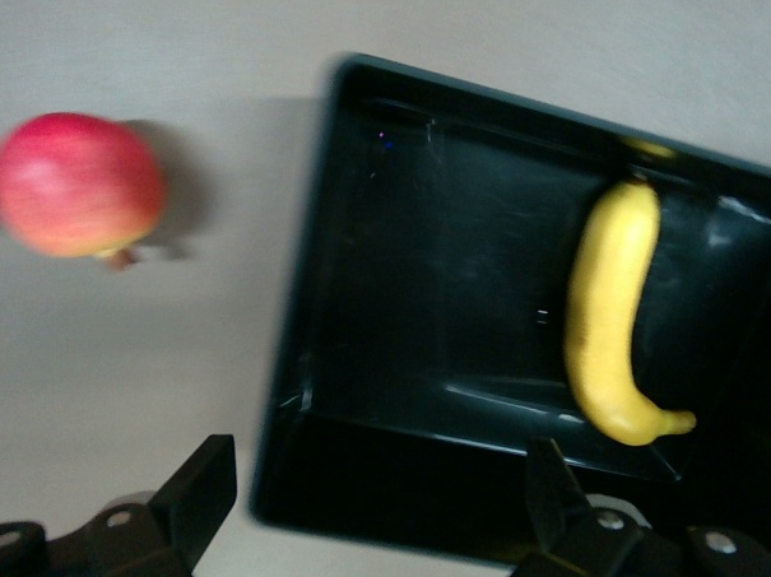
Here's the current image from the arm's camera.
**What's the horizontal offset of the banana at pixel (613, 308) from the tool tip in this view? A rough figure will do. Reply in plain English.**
Laterally, the banana at pixel (613, 308) lies away from the gripper tips by 13 centimeters to the right.

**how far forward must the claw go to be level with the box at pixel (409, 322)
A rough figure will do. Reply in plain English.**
For the fingertips to be even with the box at pixel (409, 322), the arm must advance 18 centimeters.

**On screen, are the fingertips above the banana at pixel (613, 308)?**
No.

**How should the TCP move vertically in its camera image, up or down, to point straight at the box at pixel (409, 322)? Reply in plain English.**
To aim directly at the box at pixel (409, 322), the end effector must shift, in its own camera frame, up.

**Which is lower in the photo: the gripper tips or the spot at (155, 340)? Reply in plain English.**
The gripper tips are lower in the photo.

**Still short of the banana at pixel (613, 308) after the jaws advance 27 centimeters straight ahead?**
No

